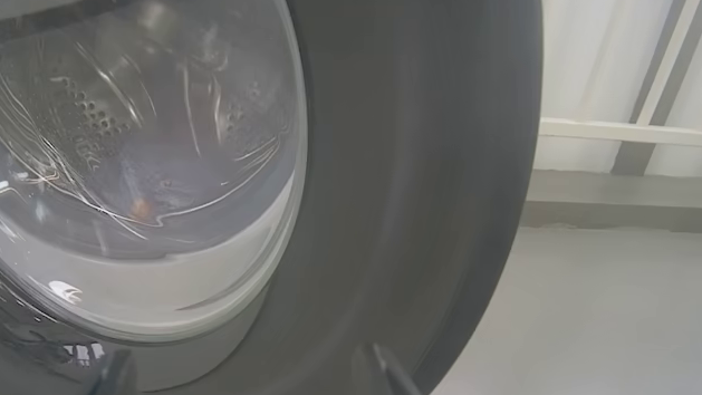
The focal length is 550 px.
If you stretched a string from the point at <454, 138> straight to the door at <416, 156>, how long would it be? 0.6 in
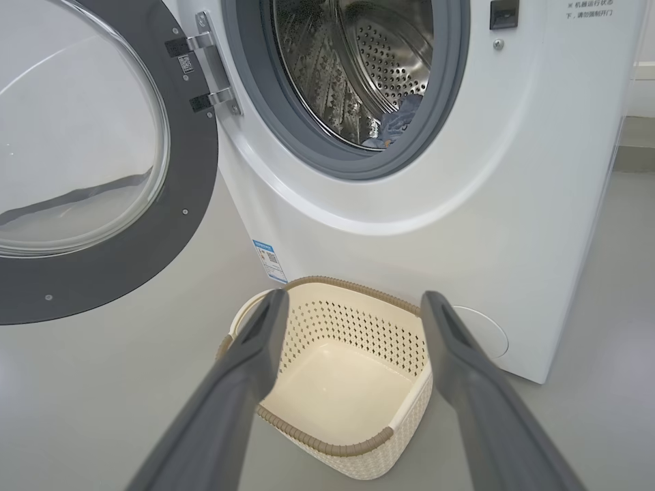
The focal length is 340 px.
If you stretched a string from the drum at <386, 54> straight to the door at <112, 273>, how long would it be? 22.6 in
